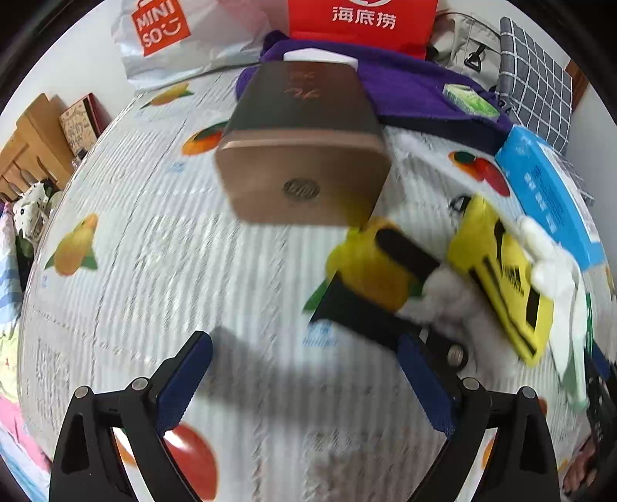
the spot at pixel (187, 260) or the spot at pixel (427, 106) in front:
The spot at pixel (187, 260).
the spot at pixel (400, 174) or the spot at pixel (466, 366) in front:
The spot at pixel (466, 366).
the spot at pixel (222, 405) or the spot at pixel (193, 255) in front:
The spot at pixel (222, 405).
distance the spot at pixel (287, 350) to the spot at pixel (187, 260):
8.0 cm.
